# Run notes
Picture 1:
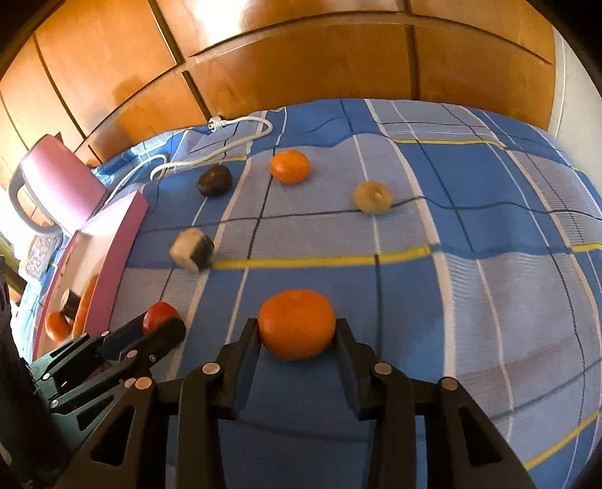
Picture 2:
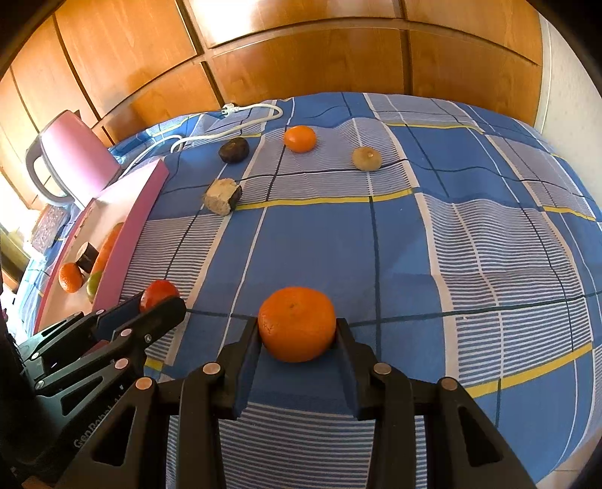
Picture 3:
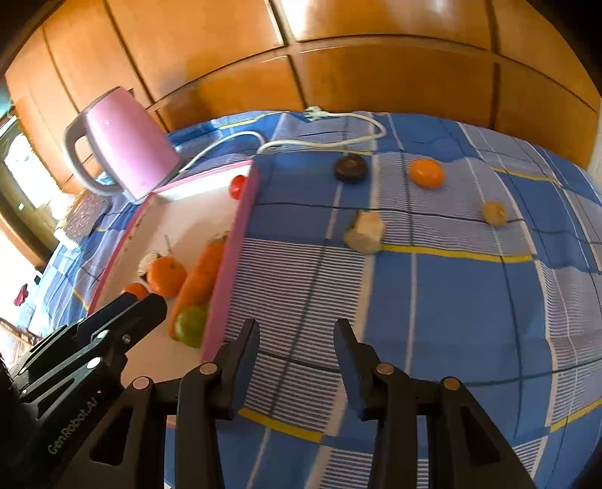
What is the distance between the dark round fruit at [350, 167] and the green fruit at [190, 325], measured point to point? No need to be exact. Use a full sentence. Taking depth into account, the dark round fruit at [350, 167] and the green fruit at [190, 325] are 22 centimetres apart.
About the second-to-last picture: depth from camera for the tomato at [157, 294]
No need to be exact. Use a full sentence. The tomato at [157, 294] sits 13 centimetres from the camera.
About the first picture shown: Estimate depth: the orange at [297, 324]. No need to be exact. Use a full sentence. Seen from the camera, the orange at [297, 324] lies at a depth of 10 centimetres.
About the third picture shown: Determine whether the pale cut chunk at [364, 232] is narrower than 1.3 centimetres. no
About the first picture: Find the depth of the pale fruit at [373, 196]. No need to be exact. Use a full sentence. The camera is separated from the pale fruit at [373, 196] by 15 centimetres.
